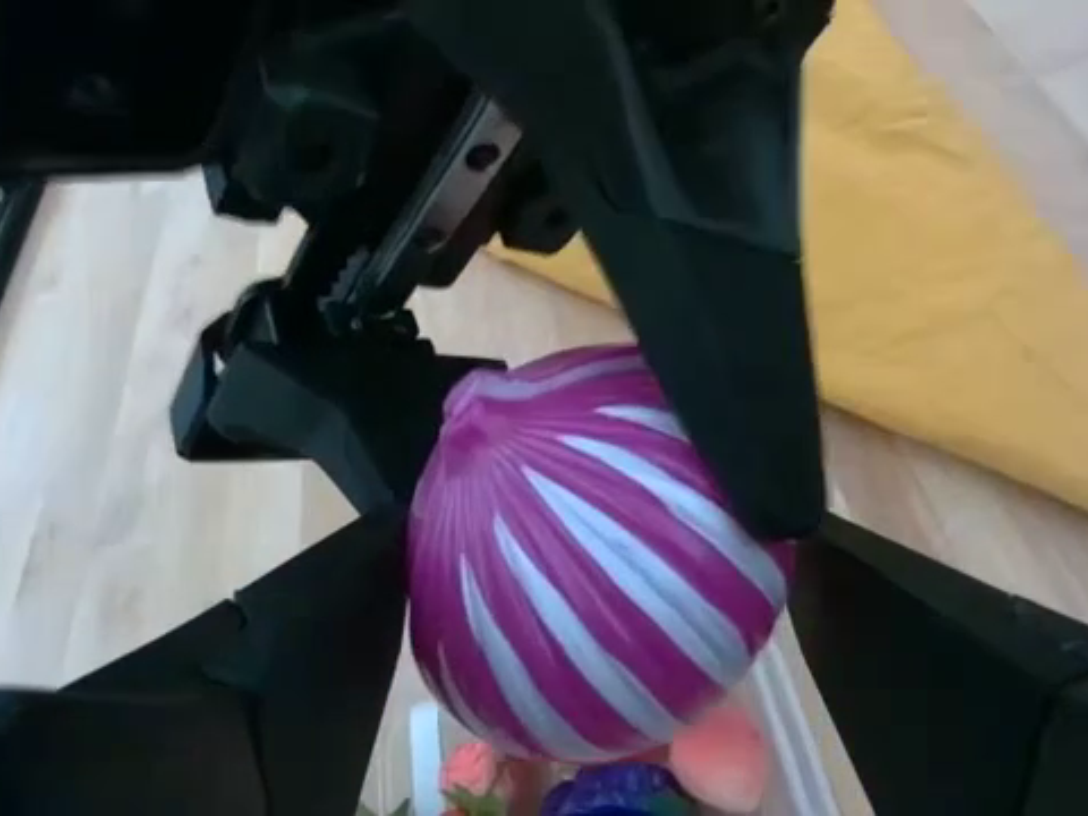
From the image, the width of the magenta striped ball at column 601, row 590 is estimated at 4 cm.
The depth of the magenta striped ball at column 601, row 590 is 8 cm.
